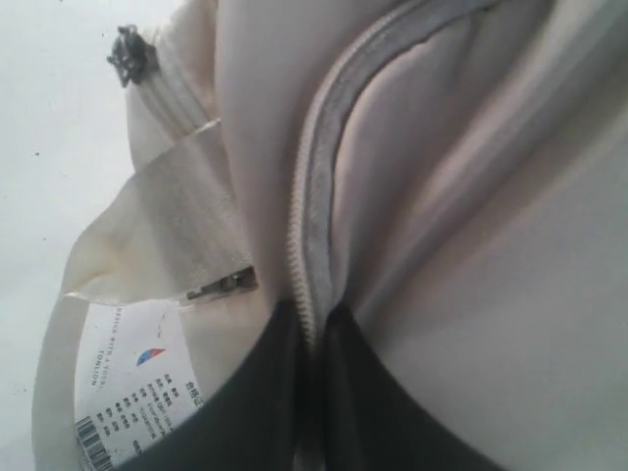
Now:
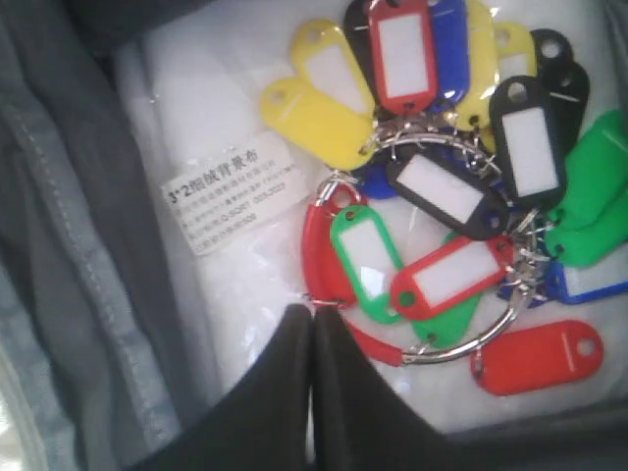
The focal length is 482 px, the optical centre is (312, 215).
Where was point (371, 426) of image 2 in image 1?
on the gripper
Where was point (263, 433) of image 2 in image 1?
on the gripper
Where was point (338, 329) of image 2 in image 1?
on the gripper
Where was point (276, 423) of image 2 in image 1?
on the gripper
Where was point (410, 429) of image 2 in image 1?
on the gripper
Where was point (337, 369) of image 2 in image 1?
on the gripper
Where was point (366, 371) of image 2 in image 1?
on the gripper
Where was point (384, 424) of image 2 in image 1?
on the gripper
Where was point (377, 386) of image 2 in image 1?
on the gripper
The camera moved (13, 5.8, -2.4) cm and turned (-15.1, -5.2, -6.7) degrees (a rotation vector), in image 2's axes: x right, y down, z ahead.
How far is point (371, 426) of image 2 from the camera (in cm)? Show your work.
In image 1: it moves with the camera, so can't triangulate
Depth by eye ≈ 7.0 cm
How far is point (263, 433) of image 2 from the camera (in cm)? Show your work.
In image 1: it moves with the camera, so can't triangulate
Depth by eye ≈ 6.7 cm
